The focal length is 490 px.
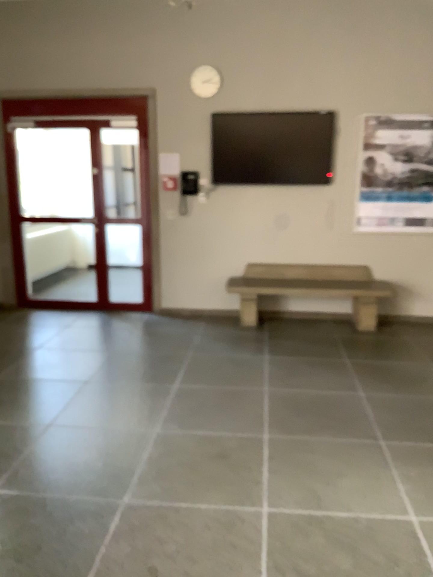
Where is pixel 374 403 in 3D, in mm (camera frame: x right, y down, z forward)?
(1097, 839, 3355)

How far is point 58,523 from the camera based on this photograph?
2219mm

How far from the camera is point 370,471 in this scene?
260cm

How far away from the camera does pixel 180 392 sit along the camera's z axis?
354cm

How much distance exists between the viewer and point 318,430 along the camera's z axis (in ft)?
9.86

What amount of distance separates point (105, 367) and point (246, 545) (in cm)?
223

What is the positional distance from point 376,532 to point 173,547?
35.4 inches

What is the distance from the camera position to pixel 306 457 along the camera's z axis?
2.72m

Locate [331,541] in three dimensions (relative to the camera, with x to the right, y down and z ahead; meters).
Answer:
(0.50, 1.12, 2.10)

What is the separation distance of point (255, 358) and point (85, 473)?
197cm

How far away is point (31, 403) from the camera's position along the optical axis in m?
3.35

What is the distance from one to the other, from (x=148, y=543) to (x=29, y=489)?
2.45 feet

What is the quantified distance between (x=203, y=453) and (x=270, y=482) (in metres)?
0.45

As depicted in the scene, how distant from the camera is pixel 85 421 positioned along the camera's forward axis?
3.11 meters

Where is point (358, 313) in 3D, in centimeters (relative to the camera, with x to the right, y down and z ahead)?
(145, 32, 491)

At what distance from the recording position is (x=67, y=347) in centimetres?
446

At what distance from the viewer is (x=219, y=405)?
3.33m
